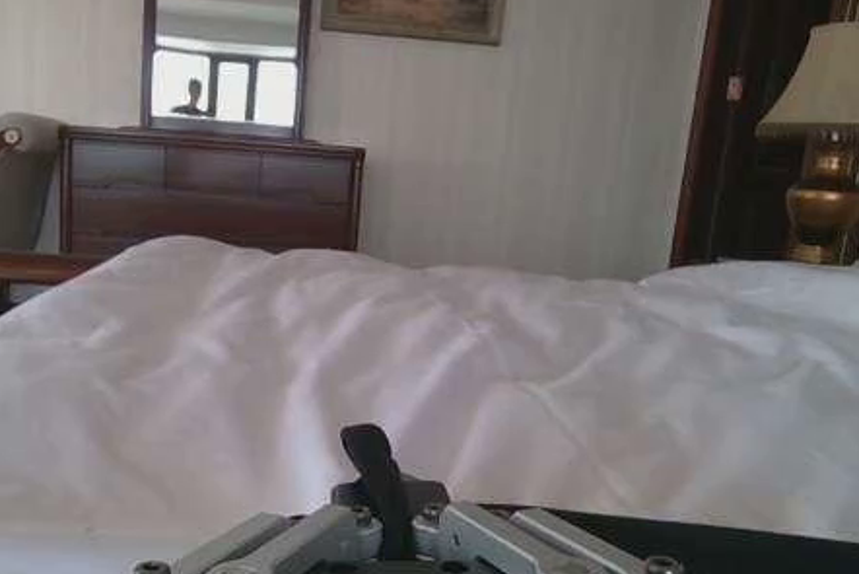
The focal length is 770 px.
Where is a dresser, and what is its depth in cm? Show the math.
Position in the image: (137, 183)
Edge pixels: (61, 190), (358, 199)
Apparent size = √((358 - 61)² + (199 - 190)²) = 297 px
Actual size ≈ 113.9 cm
Depth = focal length × actual size / apparent size = 770 × 113.9 / 297 = 295.3 cm
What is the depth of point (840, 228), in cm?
232.4
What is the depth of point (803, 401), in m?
0.677
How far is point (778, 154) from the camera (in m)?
3.385
